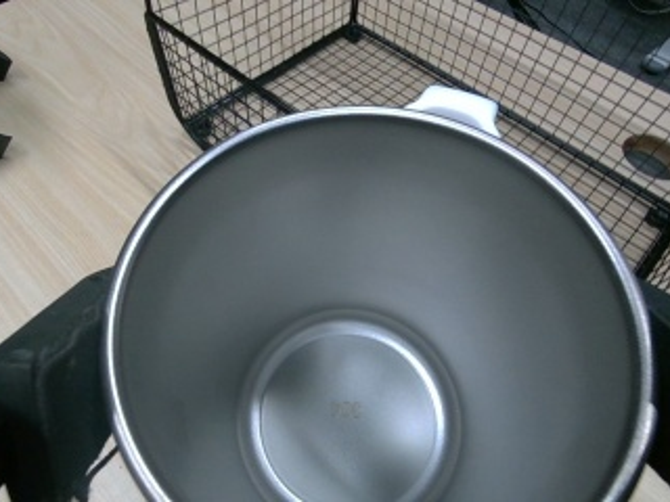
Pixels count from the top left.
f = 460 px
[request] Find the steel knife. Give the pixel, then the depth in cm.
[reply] Not in frame.
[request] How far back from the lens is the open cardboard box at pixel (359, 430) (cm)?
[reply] Can't see any open cardboard box.
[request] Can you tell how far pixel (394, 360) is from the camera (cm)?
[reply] 10.0 centimetres.
